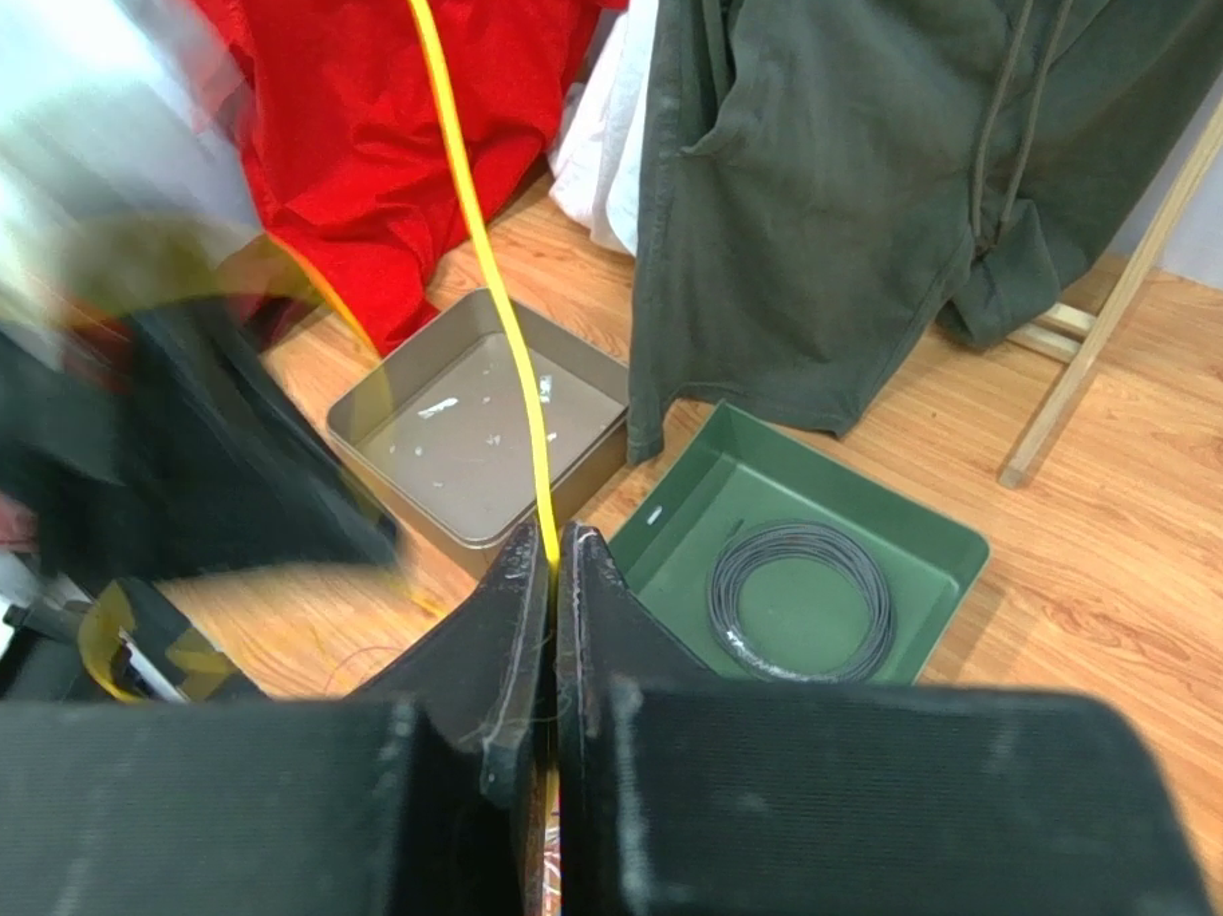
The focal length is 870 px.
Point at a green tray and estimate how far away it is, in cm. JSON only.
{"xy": [749, 480], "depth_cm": 64.0}
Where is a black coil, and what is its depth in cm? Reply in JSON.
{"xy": [790, 540], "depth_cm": 60.4}
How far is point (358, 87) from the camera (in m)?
0.761
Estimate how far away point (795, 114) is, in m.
0.445
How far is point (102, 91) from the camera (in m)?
0.171
